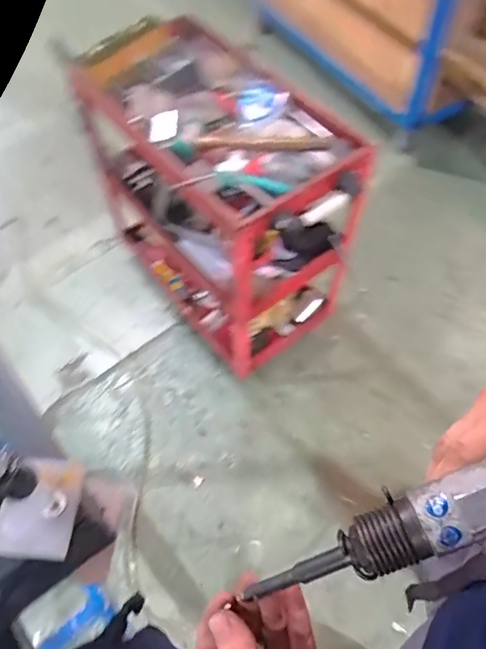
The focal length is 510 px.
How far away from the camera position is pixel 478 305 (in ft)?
5.577

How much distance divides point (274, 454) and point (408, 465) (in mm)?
368

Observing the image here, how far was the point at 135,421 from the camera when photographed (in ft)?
4.964

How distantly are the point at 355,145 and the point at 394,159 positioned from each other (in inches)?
46.72

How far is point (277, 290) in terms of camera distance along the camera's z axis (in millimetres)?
1329

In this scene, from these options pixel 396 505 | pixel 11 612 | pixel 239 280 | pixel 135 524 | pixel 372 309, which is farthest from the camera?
pixel 372 309

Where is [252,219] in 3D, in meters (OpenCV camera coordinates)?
(0.017, -0.194, 0.935)

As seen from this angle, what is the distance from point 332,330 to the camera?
158.8cm

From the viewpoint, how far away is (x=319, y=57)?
226.5cm

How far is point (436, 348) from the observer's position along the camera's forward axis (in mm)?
1601

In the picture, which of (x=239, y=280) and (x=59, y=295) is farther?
(x=59, y=295)

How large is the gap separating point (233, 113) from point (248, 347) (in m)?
0.567

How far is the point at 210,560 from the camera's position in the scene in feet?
4.154

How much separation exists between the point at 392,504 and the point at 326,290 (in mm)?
1296

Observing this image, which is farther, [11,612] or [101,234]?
[101,234]

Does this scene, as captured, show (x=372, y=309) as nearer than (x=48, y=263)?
Yes

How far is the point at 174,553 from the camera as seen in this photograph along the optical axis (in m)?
1.268

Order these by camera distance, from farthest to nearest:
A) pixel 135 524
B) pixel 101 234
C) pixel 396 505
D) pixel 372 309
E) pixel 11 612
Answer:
pixel 101 234
pixel 372 309
pixel 135 524
pixel 11 612
pixel 396 505

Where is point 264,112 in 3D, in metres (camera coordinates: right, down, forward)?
(0.045, -0.450, 1.083)

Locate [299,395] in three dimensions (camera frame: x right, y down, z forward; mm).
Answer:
(166, 208, 1495)

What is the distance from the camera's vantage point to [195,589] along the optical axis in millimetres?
1252

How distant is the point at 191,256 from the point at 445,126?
1292mm

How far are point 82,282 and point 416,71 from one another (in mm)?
1445
